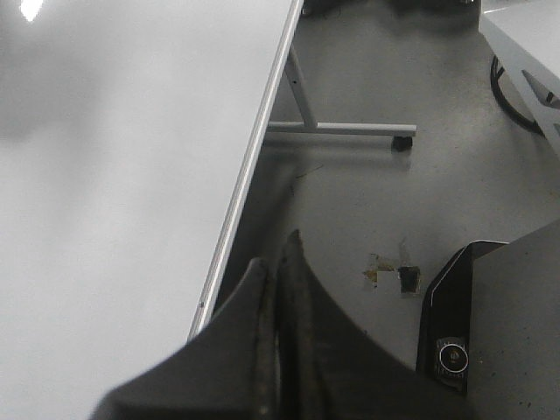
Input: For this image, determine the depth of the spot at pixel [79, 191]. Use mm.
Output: approx. 371 millimetres
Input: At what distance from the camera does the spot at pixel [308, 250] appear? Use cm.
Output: approx. 120.1 centimetres
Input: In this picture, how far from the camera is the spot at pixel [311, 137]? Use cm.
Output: approx. 137.5 centimetres
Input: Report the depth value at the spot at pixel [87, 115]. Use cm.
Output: approx. 38.4 centimetres
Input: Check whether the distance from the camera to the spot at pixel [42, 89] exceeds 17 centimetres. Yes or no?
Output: yes
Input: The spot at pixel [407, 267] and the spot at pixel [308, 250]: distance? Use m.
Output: approx. 0.267 metres
